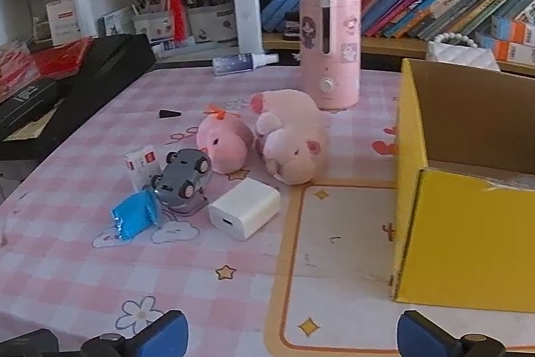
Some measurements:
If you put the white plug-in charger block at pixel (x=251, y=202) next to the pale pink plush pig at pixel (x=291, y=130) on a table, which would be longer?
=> pale pink plush pig
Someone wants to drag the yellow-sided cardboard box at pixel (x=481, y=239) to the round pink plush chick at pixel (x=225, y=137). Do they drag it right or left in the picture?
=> left
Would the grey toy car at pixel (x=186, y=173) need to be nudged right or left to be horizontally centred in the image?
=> right
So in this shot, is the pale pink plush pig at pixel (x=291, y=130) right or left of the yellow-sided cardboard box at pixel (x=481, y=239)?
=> left
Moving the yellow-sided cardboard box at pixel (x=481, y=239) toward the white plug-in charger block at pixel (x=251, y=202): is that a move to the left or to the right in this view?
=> left
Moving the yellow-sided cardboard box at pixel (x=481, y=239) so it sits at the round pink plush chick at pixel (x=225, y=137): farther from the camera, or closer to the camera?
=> farther
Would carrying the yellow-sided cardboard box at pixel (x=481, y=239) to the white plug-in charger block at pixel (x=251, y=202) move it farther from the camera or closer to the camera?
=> farther
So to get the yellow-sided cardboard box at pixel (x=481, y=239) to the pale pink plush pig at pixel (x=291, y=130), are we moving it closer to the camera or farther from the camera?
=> farther
